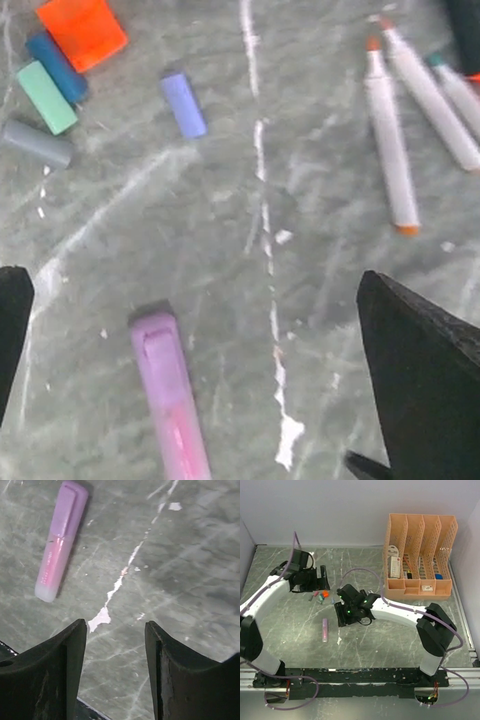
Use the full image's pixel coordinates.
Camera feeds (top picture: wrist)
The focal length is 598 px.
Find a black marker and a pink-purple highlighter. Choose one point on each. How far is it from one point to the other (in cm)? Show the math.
Black marker: pixel (468, 3), depth ≈ 30.4 cm
Pink-purple highlighter: pixel (171, 409), depth ≈ 30.6 cm
Difference across the image ≈ 25.8 cm
Depth difference = 30.6 - 30.4 = 0.2 cm
Total distance = sqrt(difference across the image^2 + depth difference^2) = sqrt(25.8^2 + 0.2^2) = 25.8 cm
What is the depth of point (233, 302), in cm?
32.0
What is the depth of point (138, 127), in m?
0.278
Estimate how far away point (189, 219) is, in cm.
29.8
